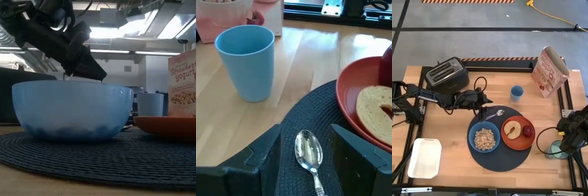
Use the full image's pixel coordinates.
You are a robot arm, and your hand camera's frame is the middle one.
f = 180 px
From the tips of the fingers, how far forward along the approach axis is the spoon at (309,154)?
Still 8.1 centimetres.
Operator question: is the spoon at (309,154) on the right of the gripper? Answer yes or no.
yes
